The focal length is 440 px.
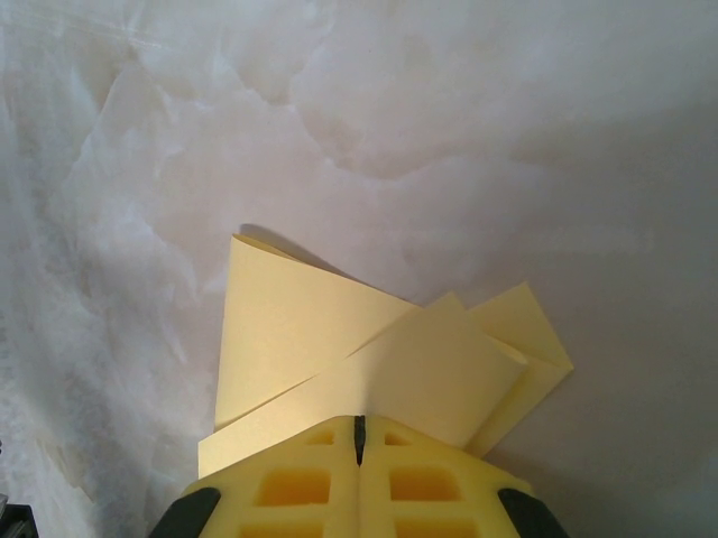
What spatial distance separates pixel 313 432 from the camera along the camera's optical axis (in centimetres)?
8.2

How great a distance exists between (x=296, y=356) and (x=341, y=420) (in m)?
0.023

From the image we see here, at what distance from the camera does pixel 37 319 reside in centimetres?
22.8

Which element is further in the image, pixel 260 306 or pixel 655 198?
pixel 260 306

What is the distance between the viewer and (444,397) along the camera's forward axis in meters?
0.082

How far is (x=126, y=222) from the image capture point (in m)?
0.151

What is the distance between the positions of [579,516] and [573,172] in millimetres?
54

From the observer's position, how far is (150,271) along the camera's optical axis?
14.5cm

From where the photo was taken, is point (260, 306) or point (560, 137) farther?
point (260, 306)

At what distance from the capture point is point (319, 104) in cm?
9.1

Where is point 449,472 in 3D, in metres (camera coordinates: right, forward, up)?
(0.014, 0.069, -0.031)

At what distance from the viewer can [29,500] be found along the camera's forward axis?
29.3cm

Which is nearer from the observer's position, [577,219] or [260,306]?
[577,219]

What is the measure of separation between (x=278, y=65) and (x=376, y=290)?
0.177 ft

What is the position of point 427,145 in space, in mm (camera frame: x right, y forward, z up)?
(12, 77, 23)

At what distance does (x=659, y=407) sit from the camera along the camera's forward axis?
61mm

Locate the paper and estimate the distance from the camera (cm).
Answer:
(303, 325), 10.1 cm

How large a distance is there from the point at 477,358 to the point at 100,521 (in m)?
0.228
